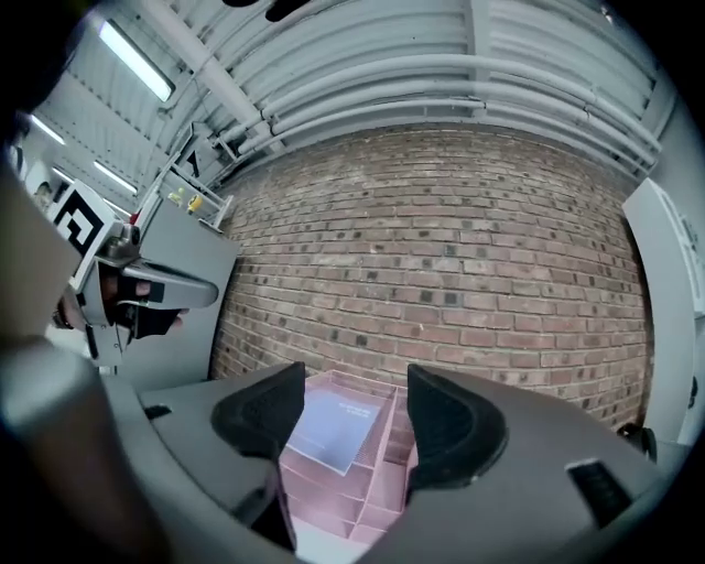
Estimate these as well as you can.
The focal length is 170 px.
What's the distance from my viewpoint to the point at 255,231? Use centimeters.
96.9 cm
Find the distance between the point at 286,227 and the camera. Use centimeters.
86.4 cm
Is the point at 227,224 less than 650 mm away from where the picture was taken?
no
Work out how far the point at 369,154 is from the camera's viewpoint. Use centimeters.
86.0 cm
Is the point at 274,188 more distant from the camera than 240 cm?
no
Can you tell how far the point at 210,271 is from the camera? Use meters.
0.705 m
